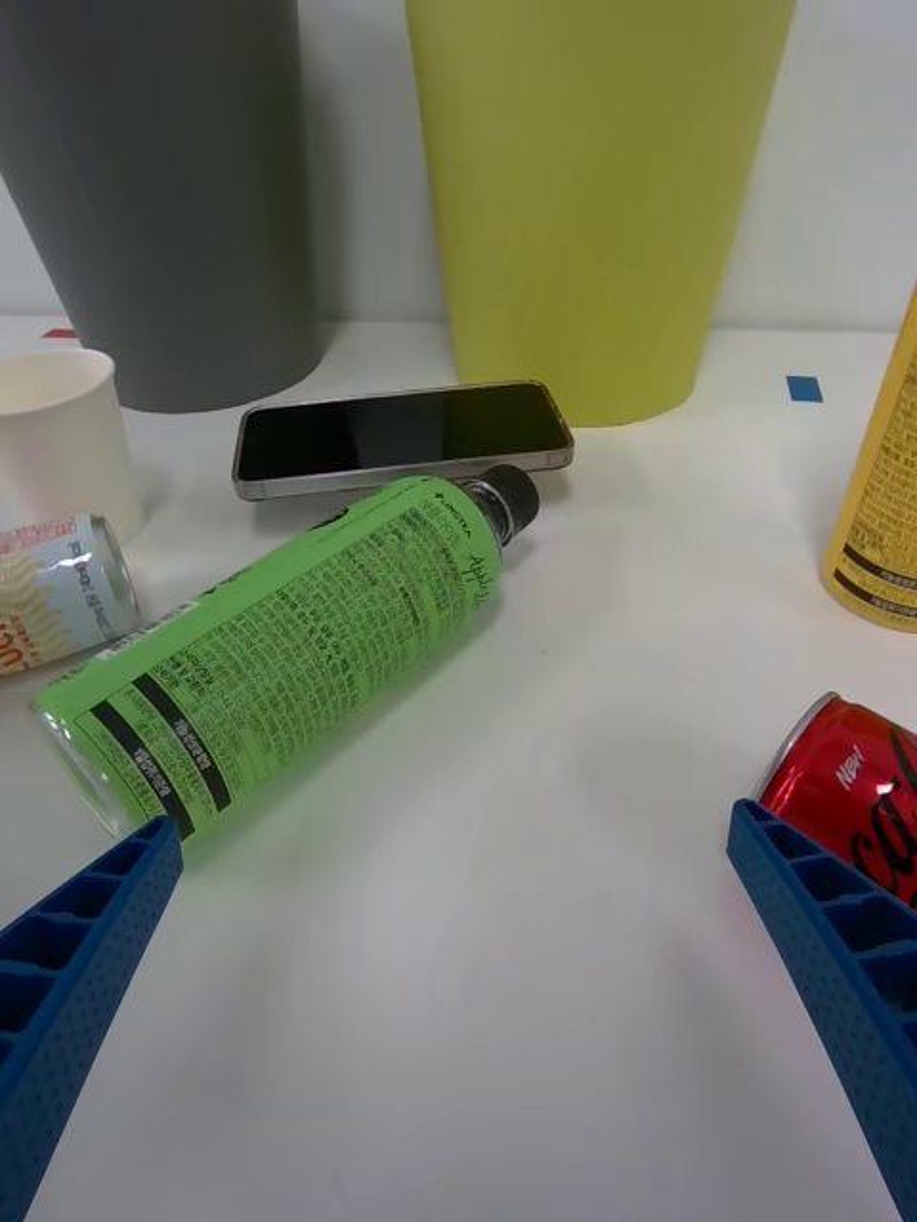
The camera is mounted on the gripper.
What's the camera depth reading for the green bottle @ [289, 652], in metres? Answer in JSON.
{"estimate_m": 0.230}
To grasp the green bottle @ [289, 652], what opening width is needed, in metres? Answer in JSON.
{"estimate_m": 0.061}
